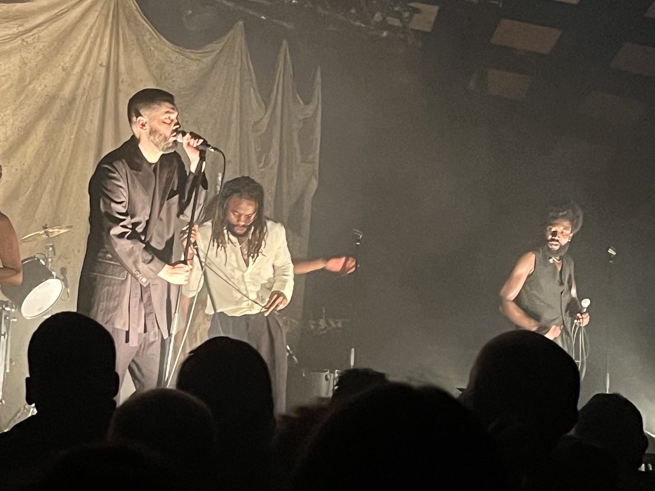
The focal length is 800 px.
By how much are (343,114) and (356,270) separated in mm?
1725

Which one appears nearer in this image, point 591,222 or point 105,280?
point 105,280

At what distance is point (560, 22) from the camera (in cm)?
934

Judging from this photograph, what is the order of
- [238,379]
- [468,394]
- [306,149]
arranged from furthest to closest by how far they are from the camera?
[306,149], [238,379], [468,394]

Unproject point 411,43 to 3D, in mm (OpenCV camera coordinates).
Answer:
(955, -2290, 9078)

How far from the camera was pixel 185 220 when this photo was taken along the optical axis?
7703 mm

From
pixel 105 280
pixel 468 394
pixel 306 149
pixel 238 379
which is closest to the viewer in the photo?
pixel 468 394

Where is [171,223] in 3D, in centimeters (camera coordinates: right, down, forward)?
(-148, -21, 761)

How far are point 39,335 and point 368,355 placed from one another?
6.43 metres

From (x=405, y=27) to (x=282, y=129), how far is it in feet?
6.28

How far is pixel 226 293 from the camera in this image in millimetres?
7844

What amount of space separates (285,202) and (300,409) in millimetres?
6946

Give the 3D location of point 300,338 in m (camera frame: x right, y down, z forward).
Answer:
(-0.27, 0.94, 8.09)

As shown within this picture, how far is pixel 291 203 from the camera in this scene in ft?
27.4

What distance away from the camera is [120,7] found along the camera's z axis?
7523 mm

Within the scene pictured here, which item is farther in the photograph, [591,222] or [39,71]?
[591,222]

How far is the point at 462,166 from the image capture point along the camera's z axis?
9.30 m

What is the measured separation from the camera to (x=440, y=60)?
9219 mm

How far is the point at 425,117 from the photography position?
30.1ft

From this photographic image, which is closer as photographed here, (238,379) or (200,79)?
(238,379)

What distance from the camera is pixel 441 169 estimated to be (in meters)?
9.20

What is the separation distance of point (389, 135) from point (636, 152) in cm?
319

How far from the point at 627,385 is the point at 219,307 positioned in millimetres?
4985
